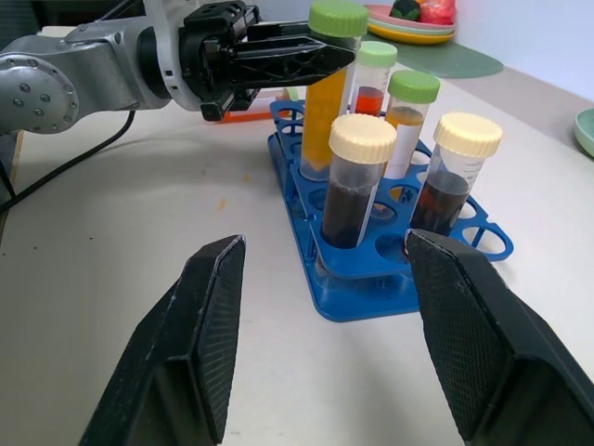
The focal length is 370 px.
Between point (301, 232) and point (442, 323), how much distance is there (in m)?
0.213

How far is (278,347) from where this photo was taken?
8.82 inches

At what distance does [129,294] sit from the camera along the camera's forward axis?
246 mm

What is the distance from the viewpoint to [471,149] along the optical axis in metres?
0.178

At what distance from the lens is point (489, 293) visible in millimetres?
67

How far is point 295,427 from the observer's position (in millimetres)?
189

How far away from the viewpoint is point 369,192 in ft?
0.651

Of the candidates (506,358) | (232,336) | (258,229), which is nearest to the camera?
(506,358)

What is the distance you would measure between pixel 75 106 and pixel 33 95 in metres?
0.025

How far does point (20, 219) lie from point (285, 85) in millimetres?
240

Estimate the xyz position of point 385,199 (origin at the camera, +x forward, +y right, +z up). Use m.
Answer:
(0.256, 0.066, 0.017)

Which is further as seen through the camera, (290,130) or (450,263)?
(290,130)

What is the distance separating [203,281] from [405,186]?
0.217m

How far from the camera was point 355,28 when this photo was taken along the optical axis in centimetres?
21.2

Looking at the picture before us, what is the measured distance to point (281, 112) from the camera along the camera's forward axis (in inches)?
13.58

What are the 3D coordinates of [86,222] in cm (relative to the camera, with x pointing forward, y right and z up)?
(29.5, -16.7, 0.1)

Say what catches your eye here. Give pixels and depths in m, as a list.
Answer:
- yellow tube (327,93): 0.243 m
